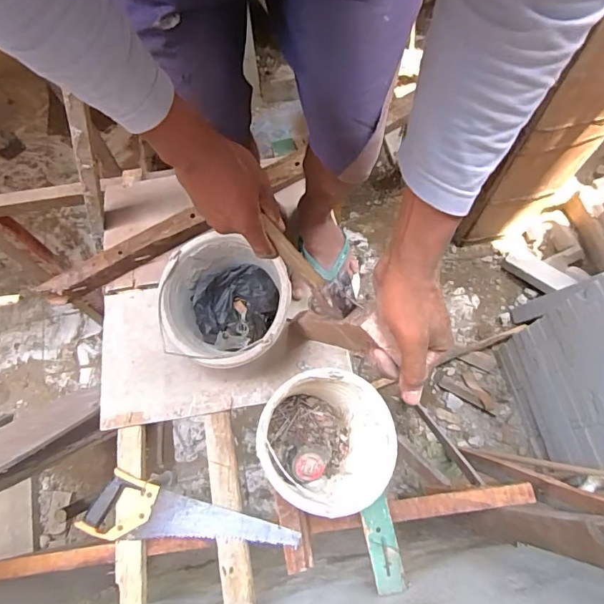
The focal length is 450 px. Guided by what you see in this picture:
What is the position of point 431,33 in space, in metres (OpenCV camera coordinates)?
(0.093, -0.194, 0.325)

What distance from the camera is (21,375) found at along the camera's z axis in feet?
7.08

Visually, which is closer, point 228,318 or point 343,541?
point 228,318

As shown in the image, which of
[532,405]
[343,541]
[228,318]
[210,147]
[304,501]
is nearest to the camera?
[210,147]

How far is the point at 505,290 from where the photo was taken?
222.8 centimetres

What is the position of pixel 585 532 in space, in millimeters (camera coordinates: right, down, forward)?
(385, 313, 623)

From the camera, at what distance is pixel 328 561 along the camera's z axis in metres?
1.21

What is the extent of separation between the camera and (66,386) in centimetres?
209.7

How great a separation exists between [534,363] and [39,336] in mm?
2288

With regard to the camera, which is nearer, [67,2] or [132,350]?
[67,2]

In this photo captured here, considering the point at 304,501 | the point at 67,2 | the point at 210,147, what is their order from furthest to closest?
the point at 304,501 > the point at 210,147 > the point at 67,2

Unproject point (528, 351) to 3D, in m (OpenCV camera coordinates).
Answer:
(0.925, 0.200, 1.858)

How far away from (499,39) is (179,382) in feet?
2.75

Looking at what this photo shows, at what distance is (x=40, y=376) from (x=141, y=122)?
7.060ft

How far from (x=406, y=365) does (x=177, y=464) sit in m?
1.82

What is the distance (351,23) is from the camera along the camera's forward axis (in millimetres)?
474

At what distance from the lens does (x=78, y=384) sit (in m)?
2.09

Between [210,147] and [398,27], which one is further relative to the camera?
[398,27]

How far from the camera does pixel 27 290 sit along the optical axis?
7.682 feet

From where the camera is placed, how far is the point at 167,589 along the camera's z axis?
1.55m

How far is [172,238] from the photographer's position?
102.4 cm

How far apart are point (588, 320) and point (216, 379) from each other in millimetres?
1192

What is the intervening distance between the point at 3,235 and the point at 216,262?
80.5 centimetres
